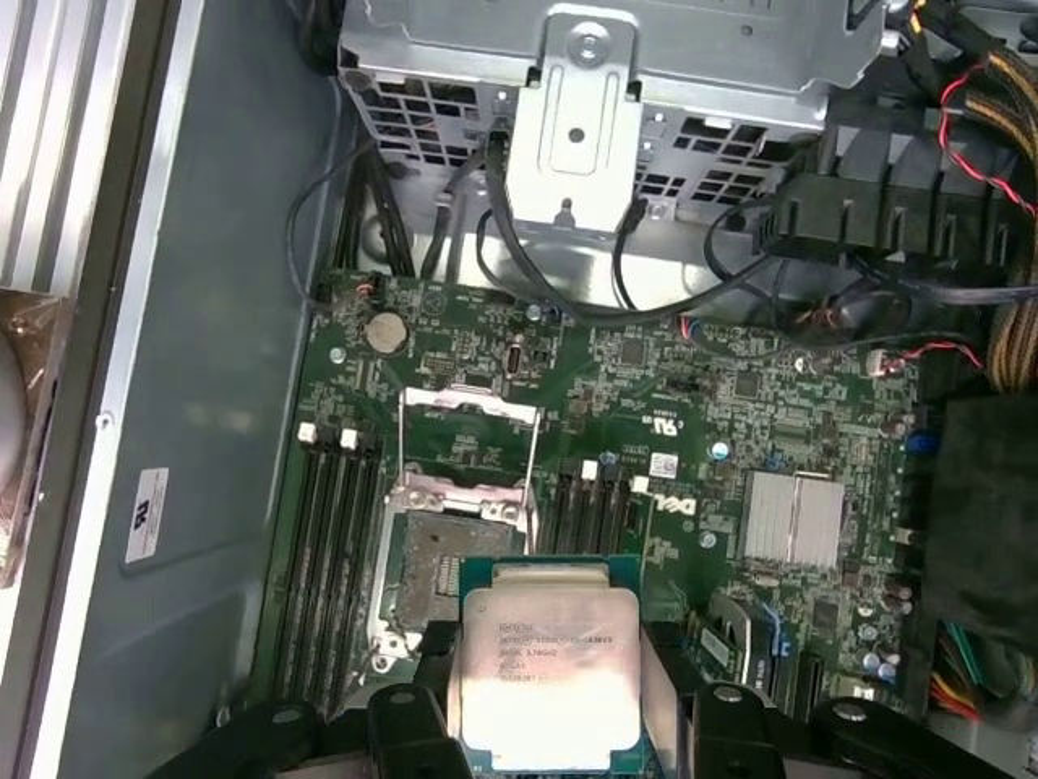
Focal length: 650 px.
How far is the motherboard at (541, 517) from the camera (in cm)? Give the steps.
Actual size ≈ 30.2 cm
Edge pixels: (282, 485), (892, 561)
Size in the image = √((892 − 282)² + (561 − 485)²) = 615 px
Depth = focal length × actual size ÷ size in the image = 650 × 30.2 ÷ 615 = 31.9 cm
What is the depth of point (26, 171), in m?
0.360
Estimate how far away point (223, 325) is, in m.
0.240
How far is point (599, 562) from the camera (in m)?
0.163
